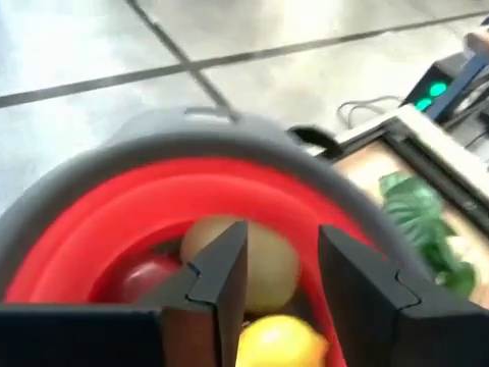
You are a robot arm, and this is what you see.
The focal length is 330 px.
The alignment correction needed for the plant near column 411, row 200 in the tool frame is 13.9 centimeters to the right and 6.4 centimeters down.
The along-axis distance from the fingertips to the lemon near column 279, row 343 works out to 2.8 centimeters.
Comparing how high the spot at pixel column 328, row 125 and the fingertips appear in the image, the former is higher.
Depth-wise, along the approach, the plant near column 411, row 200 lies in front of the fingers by 19.5 centimeters.
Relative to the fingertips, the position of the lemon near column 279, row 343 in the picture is lower.
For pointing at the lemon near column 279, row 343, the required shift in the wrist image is down.
